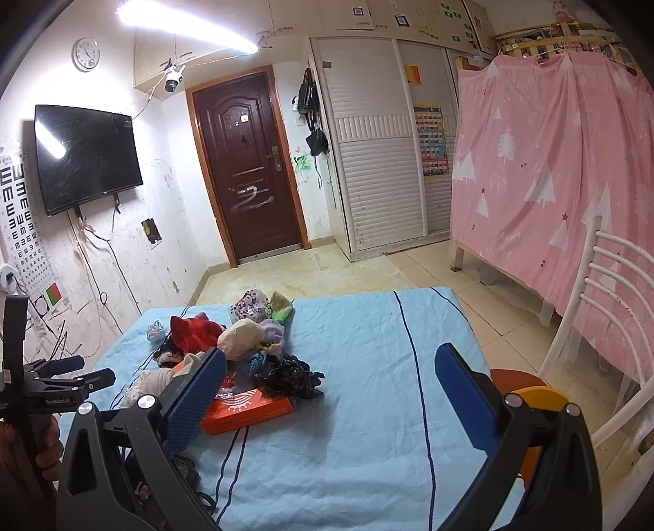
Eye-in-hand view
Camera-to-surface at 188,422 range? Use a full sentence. From the lens, the surface at 188,422 is about 6.9 centimetres away.
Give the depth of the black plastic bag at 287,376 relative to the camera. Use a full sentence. Relative to the camera, the black plastic bag at 287,376 sits at a depth of 19.3 centimetres.
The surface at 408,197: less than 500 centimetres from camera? Yes
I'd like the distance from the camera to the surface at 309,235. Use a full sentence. Measured from the camera, the surface at 309,235 is 268.0 centimetres away.
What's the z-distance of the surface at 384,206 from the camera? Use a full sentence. The surface at 384,206 appears at a camera distance of 204.6 centimetres.
